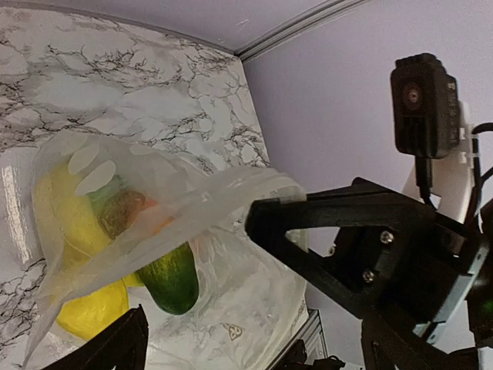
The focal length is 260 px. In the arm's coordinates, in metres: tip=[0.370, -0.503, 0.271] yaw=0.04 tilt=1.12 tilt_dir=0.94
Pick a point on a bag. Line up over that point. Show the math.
Bag: at (247, 304)
Going straight down, the gripper lands at: (81, 286)
Gap right in the picture ≈ 0.301 m
Gap up in the picture ≈ -0.023 m
Picture right, in the arm's axes = (cos(yaw), sin(yaw)) = (cos(0.04), sin(0.04)) = (0.999, 0.040)
Picture up, in the arm's axes = (-sin(yaw), cos(yaw)) = (-0.040, 0.999)
Move = gap right × picture right + gap up × picture up = 0.301 × (0.999, 0.040) + (-0.023) × (-0.040, 0.999) = (0.302, -0.011) m
New position = tip + move = (0.370, -0.503) + (0.302, -0.011) = (0.672, -0.514) m
Length of the move = √(0.302² + (-0.011)²) = 0.302 m
Lined up already (within 0.02 m)? 0.302 ≥ 0.02, so no
